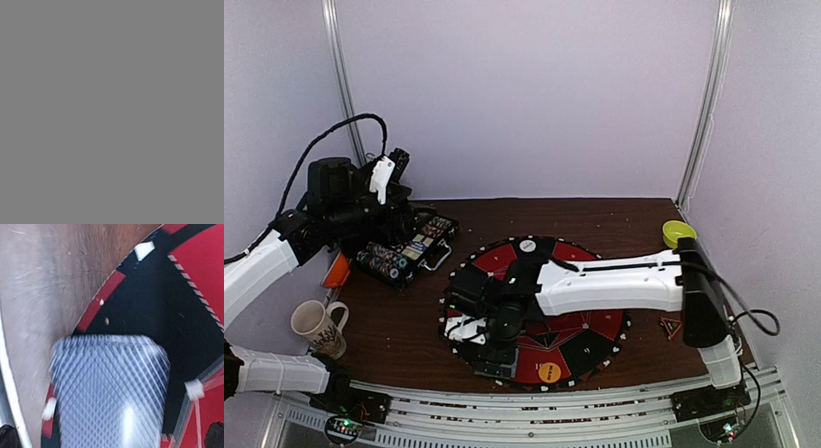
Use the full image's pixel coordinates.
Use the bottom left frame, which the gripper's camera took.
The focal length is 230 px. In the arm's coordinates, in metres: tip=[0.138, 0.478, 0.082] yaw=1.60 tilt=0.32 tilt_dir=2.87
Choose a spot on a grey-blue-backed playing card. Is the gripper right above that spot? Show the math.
Grey-blue-backed playing card: pixel (109, 404)
Spot straight below the gripper: (107, 410)
Error right in the image ≈ 0.002 m
Error up in the image ≈ 0.004 m
Image right, in the arm's axes = (cos(yaw), sin(yaw)) = (cos(1.60), sin(1.60)) = (-0.029, 1.000)
Image up, in the arm's axes = (-sin(yaw), cos(yaw)) = (-1.000, -0.029)
Move = error right × image right + error up × image up = 0.002 × (-0.029, 1.000) + 0.004 × (-1.000, -0.029) = (-0.004, 0.002) m
Goal = tip + move = (0.138, 0.478) + (-0.004, 0.002) = (0.134, 0.480) m
Distance to move = √((-0.004)² + 0.002²) = 0.004 m
Lined up (within 0.02 m)? 0.004 < 0.02, so yes
